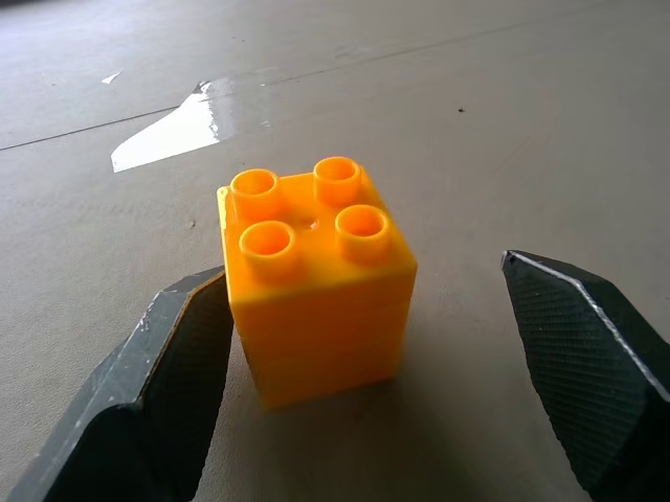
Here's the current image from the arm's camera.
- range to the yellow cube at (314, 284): 71 millimeters
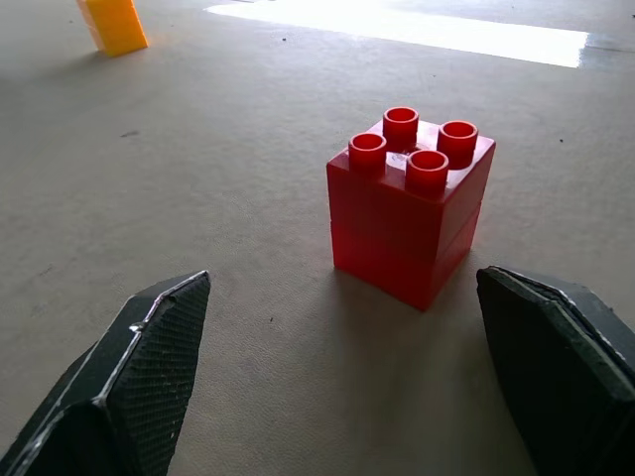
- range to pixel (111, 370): 60 millimeters
